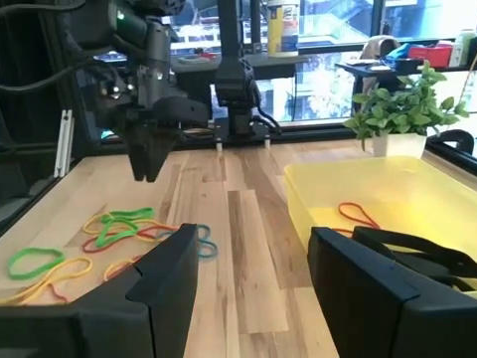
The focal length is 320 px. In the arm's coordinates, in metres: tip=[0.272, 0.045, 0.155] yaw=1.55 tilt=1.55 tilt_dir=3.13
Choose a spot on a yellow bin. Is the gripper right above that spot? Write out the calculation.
Yellow bin: pixel (417, 203)
Spot straight below the gripper: below the image
Error right in the image ≈ 0.235 m
Error up in the image ≈ 0.298 m
Image right, in the arm's axes = (cos(yaw), sin(yaw)) = (cos(1.55), sin(1.55)) = (0.021, 1.000)
Image up, in the arm's axes = (-sin(yaw), cos(yaw)) = (-1.000, 0.021)
Move = error right * image right + error up * image up = 0.235 * (0.021, 1.000) + 0.298 * (-1.000, 0.021) = (-0.293, 0.241) m
New position = tip + move = (0.272, 0.045) + (-0.293, 0.241) = (-0.021, 0.286) m
Distance to move = sqrt((-0.293)^2 + 0.241^2) = 0.379 m
Lined up (within 0.02 m)? 0.379 >= 0.02, so no
